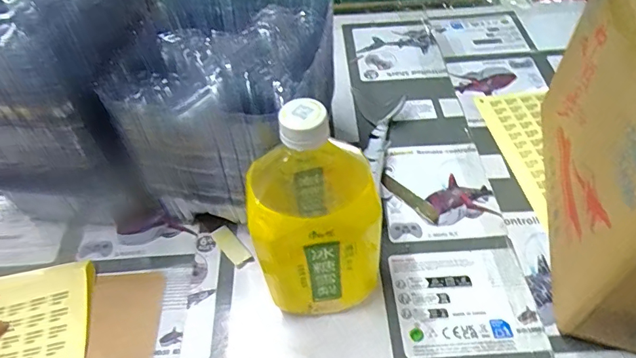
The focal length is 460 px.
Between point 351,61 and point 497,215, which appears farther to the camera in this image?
point 351,61

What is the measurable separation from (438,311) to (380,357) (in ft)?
0.223

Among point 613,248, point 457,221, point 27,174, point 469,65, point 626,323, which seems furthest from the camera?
point 469,65

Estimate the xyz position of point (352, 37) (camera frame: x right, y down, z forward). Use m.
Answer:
(0.048, -0.196, 0.642)

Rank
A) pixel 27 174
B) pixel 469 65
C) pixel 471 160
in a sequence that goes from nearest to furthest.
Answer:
pixel 27 174 → pixel 471 160 → pixel 469 65

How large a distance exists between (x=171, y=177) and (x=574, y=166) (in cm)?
35.6

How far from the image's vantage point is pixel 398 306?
1.343 ft

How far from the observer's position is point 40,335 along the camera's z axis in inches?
15.66

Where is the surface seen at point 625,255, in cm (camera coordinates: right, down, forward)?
(19.5, 4.8, 29.4)

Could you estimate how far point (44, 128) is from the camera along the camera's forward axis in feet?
1.172

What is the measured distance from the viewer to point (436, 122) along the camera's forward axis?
0.559m

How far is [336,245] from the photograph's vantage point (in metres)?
0.323

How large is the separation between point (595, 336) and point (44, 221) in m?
0.501

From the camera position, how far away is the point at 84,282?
1.378 ft

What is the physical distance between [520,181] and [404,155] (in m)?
0.125

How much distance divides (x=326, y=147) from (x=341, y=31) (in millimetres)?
350

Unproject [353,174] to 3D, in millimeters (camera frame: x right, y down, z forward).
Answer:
(29, -4, 386)

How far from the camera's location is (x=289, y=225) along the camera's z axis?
0.300m

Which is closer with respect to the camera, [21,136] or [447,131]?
[21,136]

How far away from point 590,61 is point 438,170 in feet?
0.572

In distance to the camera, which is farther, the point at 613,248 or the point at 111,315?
the point at 111,315

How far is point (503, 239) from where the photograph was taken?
45.2 centimetres

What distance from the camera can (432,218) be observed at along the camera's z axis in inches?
18.44
